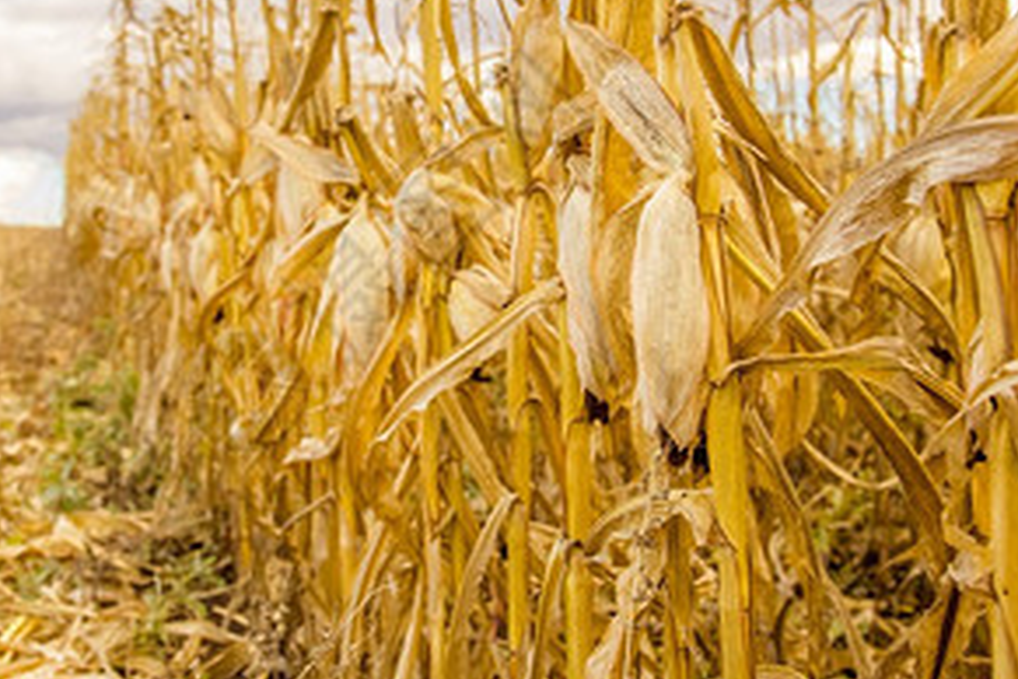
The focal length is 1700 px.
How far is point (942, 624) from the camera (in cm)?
156.4
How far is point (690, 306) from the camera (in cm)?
140.4
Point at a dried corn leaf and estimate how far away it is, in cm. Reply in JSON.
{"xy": [925, 176], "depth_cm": 130.3}
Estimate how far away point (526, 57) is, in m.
1.747
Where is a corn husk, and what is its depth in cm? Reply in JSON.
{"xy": [669, 316], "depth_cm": 140.4}
